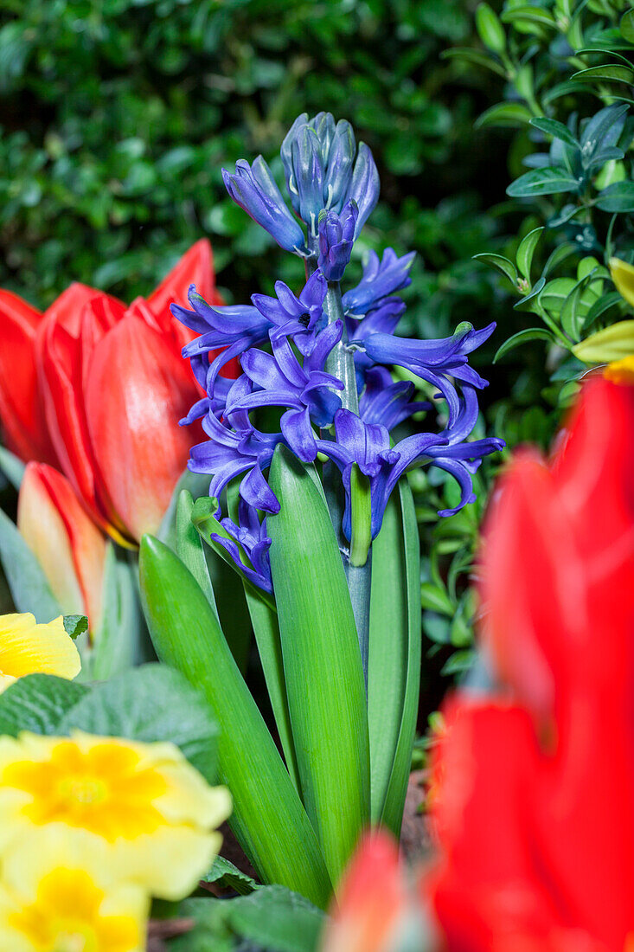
Looking at this photo, what's the depth of the blurred red tulip at pixel column 63, row 541 (cm)? 39.7 centimeters.
Between the blurred red tulip at pixel column 63, row 541 and the broad strap-shaped leaf at pixel column 320, row 659, how far is it (cm)? 12.3 centimeters.
Among the hyacinth flower stalk at pixel column 312, row 519 and the red tulip petal at pixel column 138, row 421, which one is larger lengthwise? The hyacinth flower stalk.
Estimate the blurred red tulip at pixel column 63, row 541's real width, not how big it looks in the image. Measure in cm. 2.2 centimeters.
